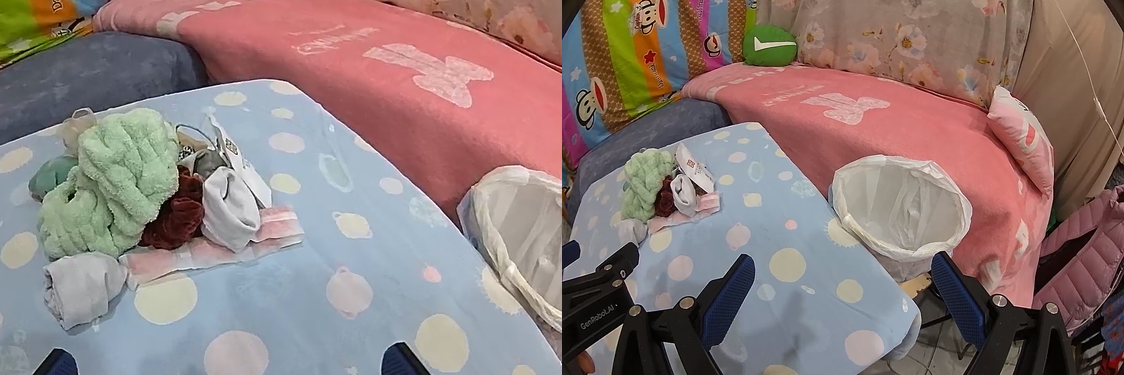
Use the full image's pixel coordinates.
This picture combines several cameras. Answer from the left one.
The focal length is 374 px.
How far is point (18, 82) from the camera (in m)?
0.735
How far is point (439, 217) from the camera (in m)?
0.360
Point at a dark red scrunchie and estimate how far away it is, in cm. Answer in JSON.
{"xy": [174, 217], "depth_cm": 31.1}
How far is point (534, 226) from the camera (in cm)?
40.6
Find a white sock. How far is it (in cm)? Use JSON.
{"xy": [228, 208], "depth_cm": 31.0}
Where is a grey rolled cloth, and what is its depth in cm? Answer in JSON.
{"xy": [83, 287], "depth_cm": 27.2}
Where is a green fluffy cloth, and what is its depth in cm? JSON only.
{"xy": [111, 191], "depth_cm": 28.1}
